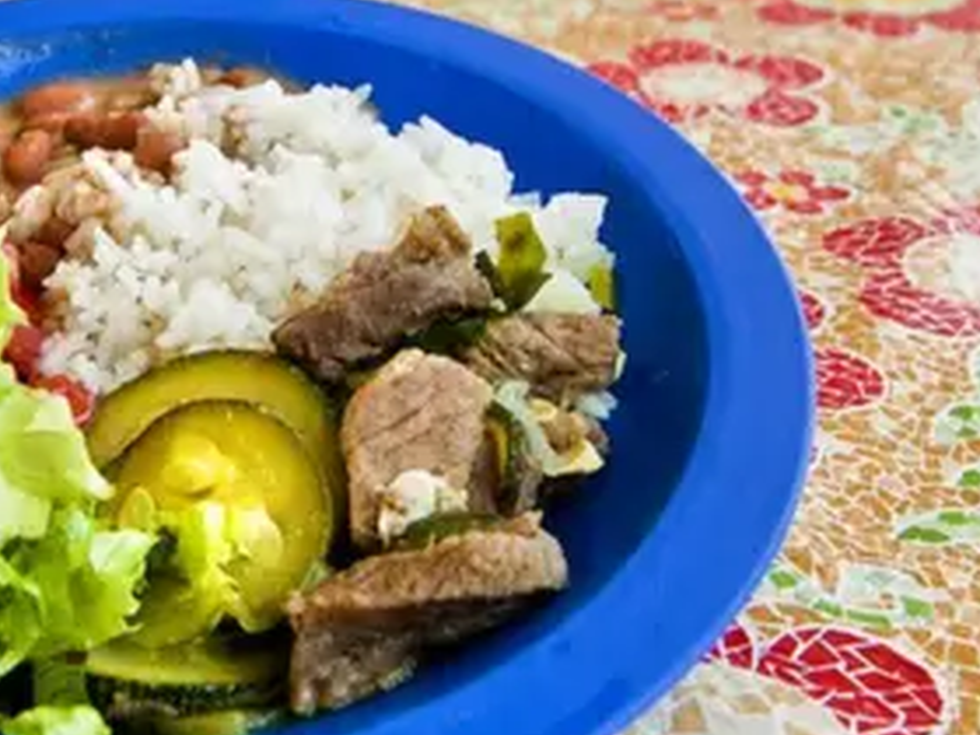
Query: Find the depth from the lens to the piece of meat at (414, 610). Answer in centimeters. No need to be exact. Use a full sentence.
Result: The z-distance from the camera to the piece of meat at (414, 610) is 41 cm.
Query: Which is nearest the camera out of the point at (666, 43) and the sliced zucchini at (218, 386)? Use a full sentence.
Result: Measured from the camera, the closer of the point at (666, 43) and the sliced zucchini at (218, 386) is the sliced zucchini at (218, 386).
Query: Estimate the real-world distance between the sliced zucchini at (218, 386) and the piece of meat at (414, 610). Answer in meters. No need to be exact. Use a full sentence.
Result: The vector from the sliced zucchini at (218, 386) to the piece of meat at (414, 610) has a length of 0.05 m.
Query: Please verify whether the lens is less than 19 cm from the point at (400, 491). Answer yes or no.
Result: No
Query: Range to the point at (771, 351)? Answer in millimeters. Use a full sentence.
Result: The distance from the camera to the point at (771, 351) is 447 mm.
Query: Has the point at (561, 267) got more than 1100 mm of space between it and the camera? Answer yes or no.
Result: No
